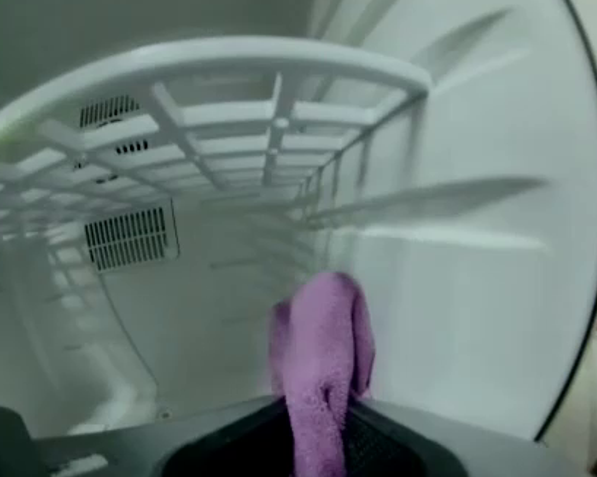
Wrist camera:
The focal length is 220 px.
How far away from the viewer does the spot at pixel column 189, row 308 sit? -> About 190 millimeters
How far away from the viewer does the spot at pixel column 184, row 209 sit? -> About 191 millimeters
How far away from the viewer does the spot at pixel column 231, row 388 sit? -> About 197 millimeters
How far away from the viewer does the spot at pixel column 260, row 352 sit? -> About 201 millimeters
